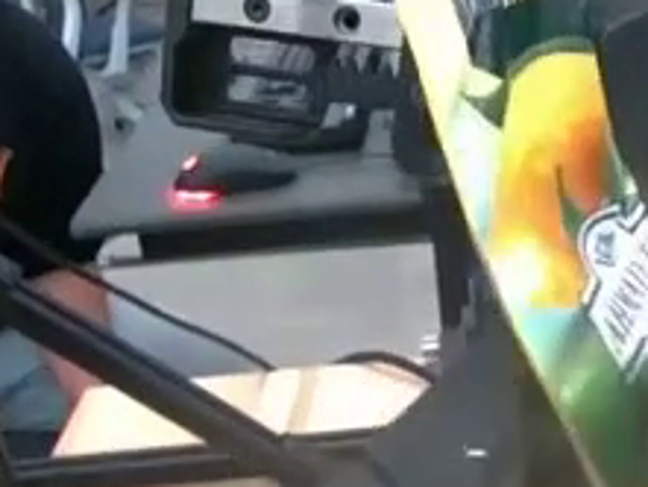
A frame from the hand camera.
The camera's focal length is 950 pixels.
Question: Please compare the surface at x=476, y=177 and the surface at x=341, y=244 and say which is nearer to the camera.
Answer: the surface at x=476, y=177

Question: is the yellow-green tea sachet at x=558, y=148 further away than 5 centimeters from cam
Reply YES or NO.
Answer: YES

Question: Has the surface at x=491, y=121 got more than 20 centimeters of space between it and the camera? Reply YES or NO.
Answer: NO

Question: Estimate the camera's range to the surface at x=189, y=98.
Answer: 22.4 centimeters

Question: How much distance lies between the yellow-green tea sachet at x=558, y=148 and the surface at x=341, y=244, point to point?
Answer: 87.7 centimeters

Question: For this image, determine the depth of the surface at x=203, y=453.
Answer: 71.4 centimeters

